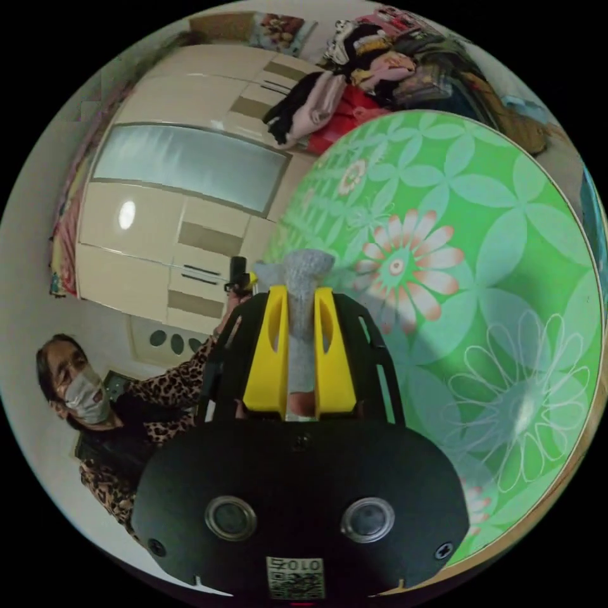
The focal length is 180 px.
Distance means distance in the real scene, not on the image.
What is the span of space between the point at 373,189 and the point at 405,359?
22.6 centimetres

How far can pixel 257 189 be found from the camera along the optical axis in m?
0.991

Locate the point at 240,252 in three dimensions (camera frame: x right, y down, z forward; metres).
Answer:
(-0.431, -0.399, 1.148)

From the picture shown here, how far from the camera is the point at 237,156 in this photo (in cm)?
84.2

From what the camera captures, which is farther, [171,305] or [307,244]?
[171,305]

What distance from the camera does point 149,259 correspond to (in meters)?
0.940

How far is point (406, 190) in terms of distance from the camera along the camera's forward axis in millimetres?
153

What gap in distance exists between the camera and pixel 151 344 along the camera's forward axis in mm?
1978

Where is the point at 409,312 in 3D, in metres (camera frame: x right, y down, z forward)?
(0.090, 0.002, 0.134)

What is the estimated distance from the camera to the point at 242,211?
1.030 meters

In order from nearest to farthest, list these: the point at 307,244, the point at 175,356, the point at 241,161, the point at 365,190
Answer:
the point at 365,190 < the point at 307,244 < the point at 241,161 < the point at 175,356

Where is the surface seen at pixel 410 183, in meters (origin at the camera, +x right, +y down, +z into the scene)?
(0.122, -0.142, 0.148)

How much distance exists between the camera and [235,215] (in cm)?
102.5

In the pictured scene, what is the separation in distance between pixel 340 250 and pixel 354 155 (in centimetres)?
23.1

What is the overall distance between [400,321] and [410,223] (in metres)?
0.099

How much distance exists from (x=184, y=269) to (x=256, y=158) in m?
0.895

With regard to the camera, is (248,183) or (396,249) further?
(248,183)

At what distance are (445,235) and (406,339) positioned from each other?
0.094 meters

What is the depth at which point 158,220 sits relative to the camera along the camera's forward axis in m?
0.853

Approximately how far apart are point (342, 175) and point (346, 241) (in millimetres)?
190

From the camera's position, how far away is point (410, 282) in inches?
5.48

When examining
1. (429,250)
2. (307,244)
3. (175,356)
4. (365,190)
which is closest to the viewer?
(429,250)

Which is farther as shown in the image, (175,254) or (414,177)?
(175,254)
